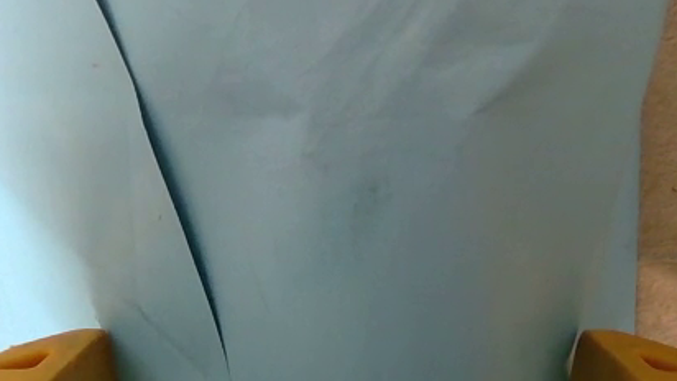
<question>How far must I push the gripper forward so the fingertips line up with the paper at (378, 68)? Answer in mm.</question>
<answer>6</answer>
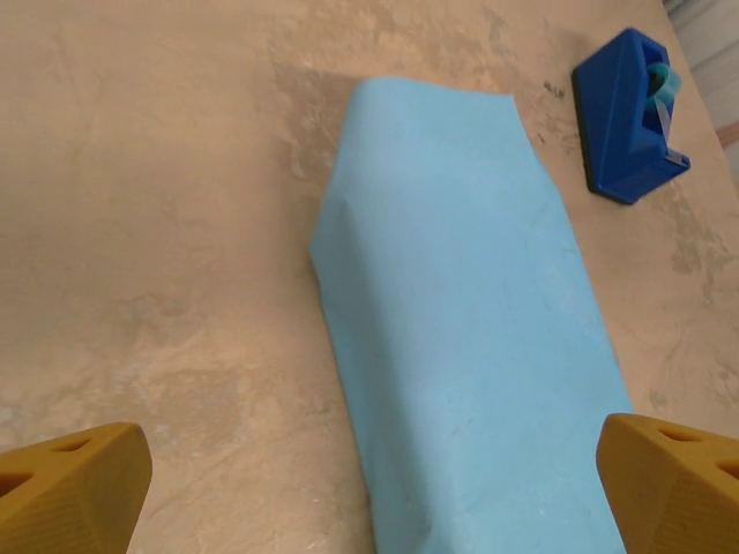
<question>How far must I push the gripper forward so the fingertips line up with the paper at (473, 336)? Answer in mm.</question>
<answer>115</answer>
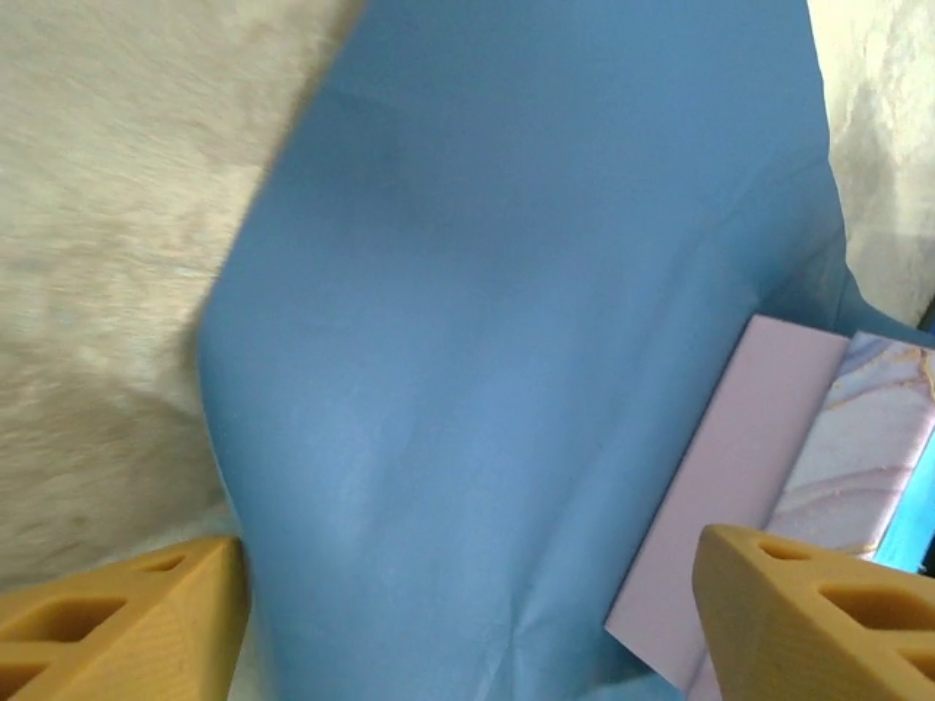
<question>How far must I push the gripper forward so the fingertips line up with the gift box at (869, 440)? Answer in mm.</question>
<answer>92</answer>
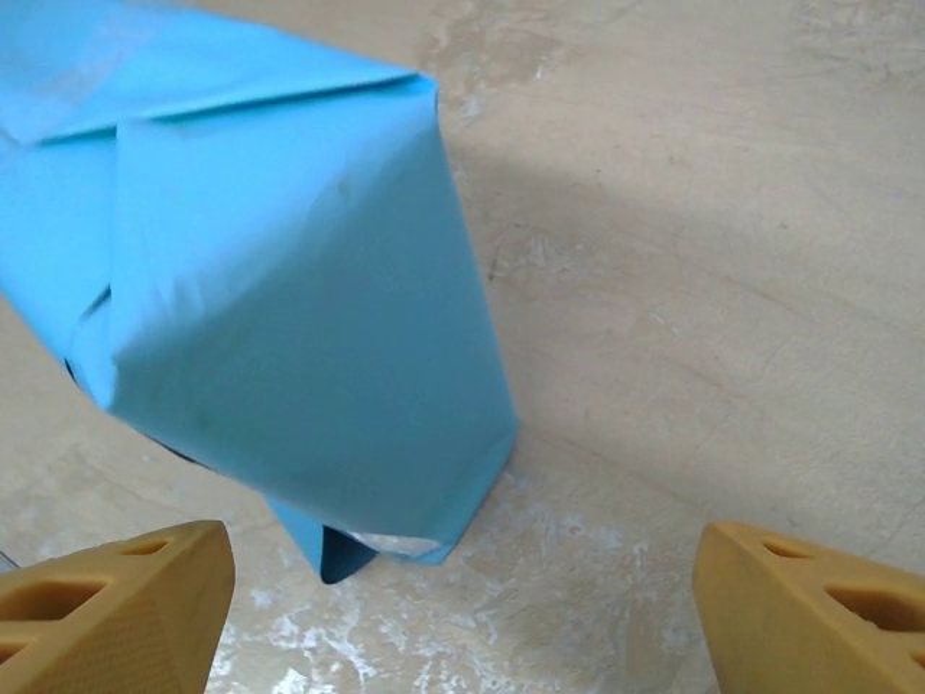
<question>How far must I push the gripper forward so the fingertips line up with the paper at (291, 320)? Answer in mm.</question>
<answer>18</answer>
